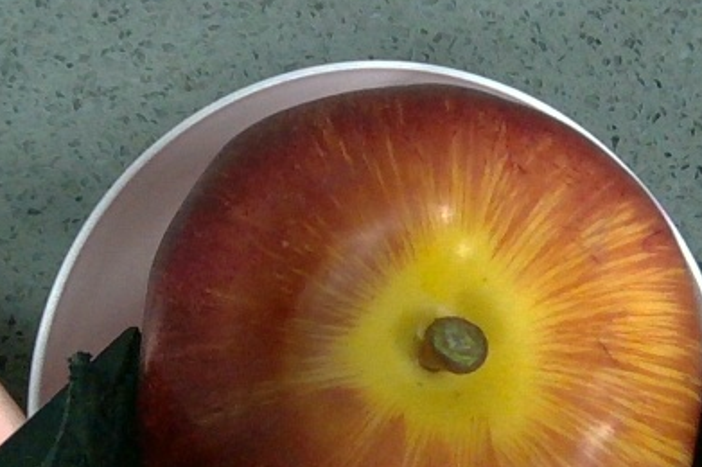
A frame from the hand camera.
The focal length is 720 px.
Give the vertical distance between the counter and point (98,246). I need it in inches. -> Around 1.8 inches
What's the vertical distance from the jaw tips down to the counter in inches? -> Around 2.5 inches
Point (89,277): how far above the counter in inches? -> Around 1.7 inches
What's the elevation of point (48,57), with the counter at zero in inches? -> Around 0.0 inches
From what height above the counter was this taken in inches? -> Around 6.5 inches
